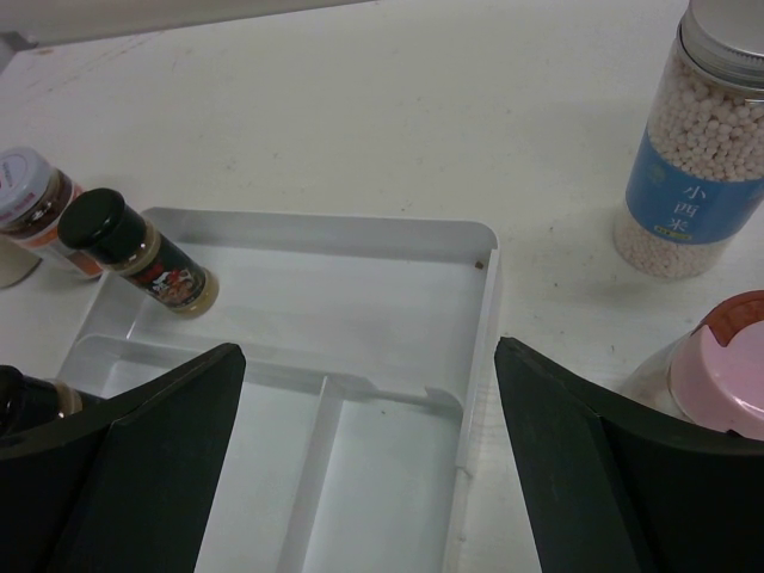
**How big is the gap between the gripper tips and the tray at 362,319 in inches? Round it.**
about 6 inches

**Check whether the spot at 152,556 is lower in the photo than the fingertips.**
yes

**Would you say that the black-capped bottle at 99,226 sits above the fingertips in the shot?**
yes

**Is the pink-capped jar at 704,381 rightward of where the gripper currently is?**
yes

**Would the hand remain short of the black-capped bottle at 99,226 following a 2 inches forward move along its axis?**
yes

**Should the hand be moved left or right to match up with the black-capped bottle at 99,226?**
left

